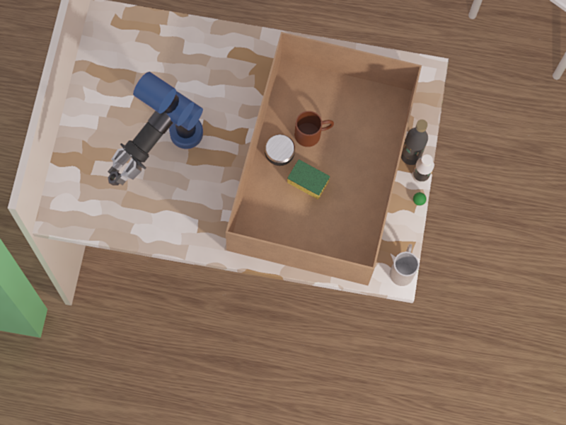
| real distance the bottle at (423, 169) to the mug at (404, 268) | 0.27 metres |
| viewer distance to the bottle at (423, 169) | 3.33 metres |
| the spot at (412, 151) distance from the can at (279, 149) | 0.37 metres |
| the can at (279, 149) distance from viewpoint | 3.40 metres |
| lens-to-spot at (88, 149) distance | 3.43 metres |
| farther from lens, the spot at (291, 288) or the mug at (404, 268) | The spot at (291, 288) |
